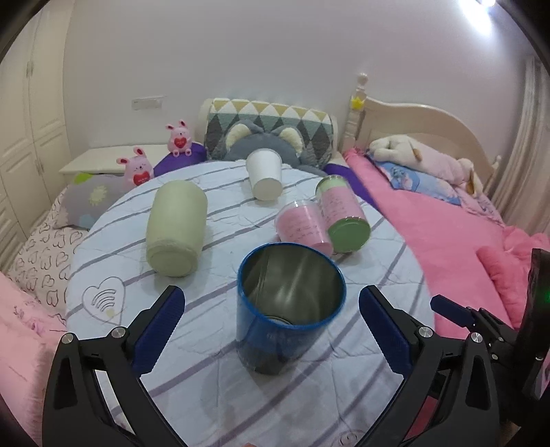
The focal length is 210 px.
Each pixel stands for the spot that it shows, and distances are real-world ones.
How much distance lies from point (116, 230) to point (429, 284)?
2.399 feet

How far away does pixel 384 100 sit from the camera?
38.52 inches

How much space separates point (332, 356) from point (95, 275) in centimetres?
28.9

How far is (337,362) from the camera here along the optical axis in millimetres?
169

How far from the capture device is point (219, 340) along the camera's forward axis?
0.577 feet

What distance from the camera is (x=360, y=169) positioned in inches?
39.20

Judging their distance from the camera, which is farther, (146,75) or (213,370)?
(146,75)

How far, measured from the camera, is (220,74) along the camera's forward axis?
93.6 centimetres

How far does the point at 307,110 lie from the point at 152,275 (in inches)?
44.00

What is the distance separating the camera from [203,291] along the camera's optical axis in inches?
8.53

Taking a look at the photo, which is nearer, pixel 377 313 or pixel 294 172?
pixel 377 313

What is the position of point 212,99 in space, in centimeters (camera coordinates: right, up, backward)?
(-32.0, 70.4, -99.4)

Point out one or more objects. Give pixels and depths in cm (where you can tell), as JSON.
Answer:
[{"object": "round desk", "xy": [223, 388], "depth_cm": 13.9}, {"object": "blue cup", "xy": [289, 309]}, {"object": "pale green cup", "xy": [176, 227], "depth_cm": 20.6}, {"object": "green-lidded jar", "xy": [341, 216], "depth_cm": 26.5}, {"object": "pink jar", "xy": [305, 228], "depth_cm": 24.5}, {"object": "white paper cup", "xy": [263, 173], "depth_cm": 35.1}]

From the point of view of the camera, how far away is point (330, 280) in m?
0.132

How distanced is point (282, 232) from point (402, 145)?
110.1 centimetres

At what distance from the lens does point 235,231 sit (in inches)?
11.88

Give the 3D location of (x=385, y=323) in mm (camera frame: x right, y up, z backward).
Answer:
(50, -42, -76)

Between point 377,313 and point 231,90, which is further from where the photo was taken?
point 231,90
